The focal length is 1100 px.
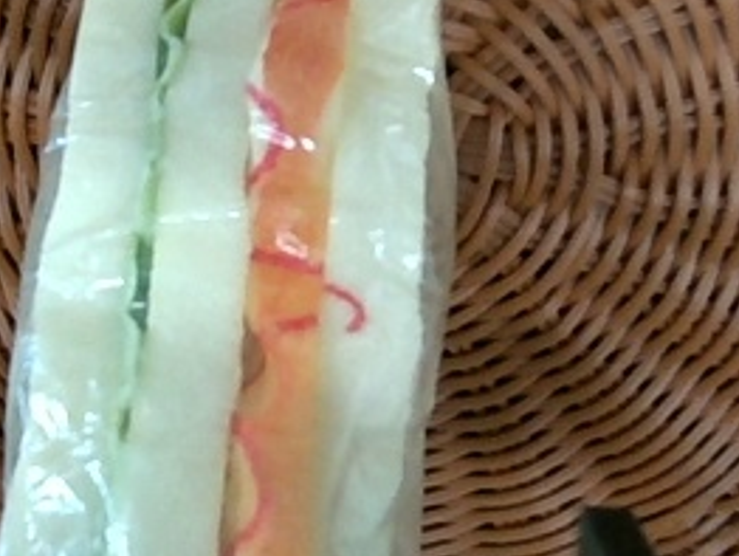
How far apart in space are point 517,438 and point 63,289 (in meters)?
0.125

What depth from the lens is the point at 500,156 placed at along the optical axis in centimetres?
20.8

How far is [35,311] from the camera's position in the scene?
0.435ft

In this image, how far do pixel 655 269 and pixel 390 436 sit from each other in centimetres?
10.0

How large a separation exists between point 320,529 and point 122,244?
0.135ft

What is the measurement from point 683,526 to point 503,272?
0.069 metres

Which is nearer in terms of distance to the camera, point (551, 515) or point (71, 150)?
point (71, 150)

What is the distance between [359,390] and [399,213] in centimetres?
2.2

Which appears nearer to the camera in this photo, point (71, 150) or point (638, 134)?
point (71, 150)

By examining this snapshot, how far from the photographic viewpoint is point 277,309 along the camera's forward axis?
5.18 inches

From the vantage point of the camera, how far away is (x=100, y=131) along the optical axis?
13.8cm

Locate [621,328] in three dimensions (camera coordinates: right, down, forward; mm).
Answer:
(50, 10, 220)

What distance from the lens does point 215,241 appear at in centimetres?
13.2

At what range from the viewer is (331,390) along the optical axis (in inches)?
5.16

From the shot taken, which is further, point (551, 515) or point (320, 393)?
point (551, 515)

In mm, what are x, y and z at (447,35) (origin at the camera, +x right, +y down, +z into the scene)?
(14, -45, 198)

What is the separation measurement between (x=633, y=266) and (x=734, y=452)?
0.158ft

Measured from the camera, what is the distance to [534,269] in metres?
0.215

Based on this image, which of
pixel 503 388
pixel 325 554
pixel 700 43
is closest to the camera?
pixel 325 554

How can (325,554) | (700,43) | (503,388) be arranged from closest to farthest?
(325,554), (700,43), (503,388)

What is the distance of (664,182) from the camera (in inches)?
8.18

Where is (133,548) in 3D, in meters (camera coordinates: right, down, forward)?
(-0.026, 0.030, 0.125)

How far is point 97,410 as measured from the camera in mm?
128
